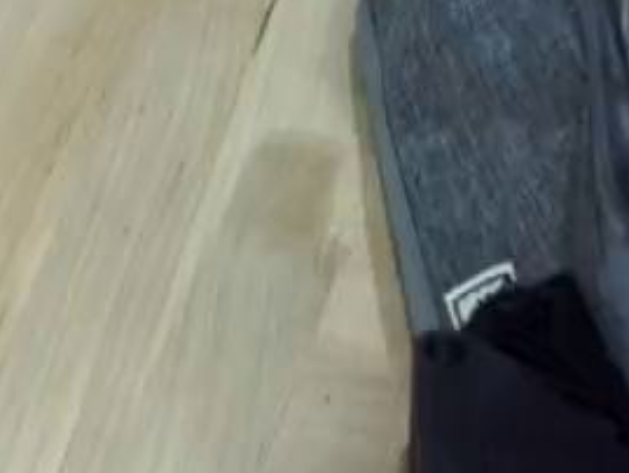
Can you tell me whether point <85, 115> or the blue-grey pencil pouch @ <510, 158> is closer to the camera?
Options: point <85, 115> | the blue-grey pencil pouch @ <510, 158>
the blue-grey pencil pouch @ <510, 158>
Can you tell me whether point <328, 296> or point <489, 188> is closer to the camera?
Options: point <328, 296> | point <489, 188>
point <489, 188>
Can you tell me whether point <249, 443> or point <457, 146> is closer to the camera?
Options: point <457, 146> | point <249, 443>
point <457, 146>
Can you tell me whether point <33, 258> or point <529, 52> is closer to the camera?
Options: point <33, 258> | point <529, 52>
point <529, 52>
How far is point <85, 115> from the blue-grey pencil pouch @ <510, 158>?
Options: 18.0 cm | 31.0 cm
18.0 cm
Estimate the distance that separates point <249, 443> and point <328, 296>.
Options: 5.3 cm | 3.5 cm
5.3 cm
